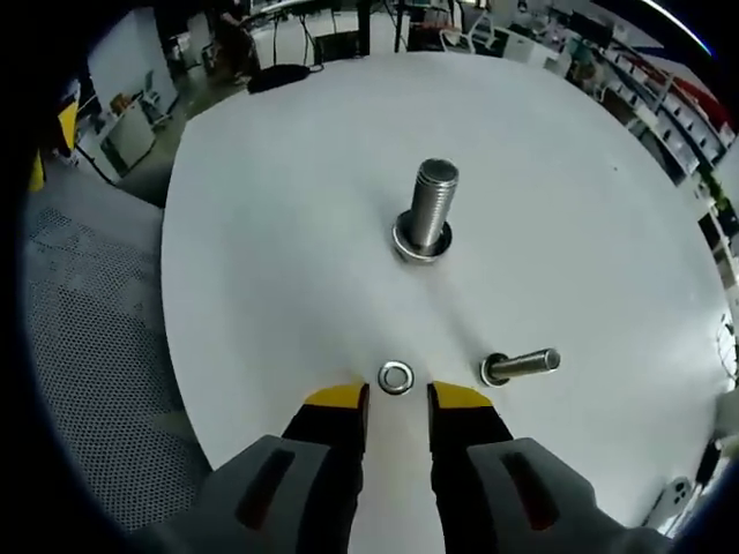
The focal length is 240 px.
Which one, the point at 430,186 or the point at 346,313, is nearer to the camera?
the point at 430,186

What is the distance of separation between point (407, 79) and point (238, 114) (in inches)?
10.59

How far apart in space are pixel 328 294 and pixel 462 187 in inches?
5.42

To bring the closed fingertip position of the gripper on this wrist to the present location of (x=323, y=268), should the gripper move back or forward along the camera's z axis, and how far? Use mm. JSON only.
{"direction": "forward", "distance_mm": 26}

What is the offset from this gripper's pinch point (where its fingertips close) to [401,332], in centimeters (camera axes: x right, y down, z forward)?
(-0.4, -2.3, 1.1)

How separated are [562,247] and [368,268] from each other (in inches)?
6.44

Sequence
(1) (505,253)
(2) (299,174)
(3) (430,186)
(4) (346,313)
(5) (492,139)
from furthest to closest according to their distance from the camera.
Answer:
1. (5) (492,139)
2. (2) (299,174)
3. (1) (505,253)
4. (4) (346,313)
5. (3) (430,186)

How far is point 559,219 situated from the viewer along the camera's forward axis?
7.22 inches

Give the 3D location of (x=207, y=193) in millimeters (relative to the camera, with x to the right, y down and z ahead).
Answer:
(-181, -84, 184)

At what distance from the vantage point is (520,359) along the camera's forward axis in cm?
9.3

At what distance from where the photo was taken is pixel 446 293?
150 millimetres

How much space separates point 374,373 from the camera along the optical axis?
129 millimetres

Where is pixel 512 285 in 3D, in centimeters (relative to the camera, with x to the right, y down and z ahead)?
(8.5, 0.6, 15.4)

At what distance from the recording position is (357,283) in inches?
5.93

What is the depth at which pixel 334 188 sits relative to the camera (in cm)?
18.3

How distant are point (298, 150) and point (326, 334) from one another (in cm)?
18.0

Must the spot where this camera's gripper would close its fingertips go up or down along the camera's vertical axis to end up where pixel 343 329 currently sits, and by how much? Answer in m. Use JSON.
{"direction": "up", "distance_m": 0.025}

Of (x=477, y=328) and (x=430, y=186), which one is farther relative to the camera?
(x=477, y=328)

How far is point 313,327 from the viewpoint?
138 millimetres

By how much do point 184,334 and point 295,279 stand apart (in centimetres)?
10.0

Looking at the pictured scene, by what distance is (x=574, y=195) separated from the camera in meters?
0.201

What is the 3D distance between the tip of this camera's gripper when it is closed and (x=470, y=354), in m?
0.039

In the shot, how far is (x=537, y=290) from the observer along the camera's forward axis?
0.153 metres

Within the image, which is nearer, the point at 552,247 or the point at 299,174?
the point at 552,247

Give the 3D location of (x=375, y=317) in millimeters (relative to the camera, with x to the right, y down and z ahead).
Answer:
(-7, 24, 142)

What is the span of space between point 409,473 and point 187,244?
241mm

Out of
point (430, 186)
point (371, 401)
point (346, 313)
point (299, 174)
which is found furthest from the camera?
point (299, 174)
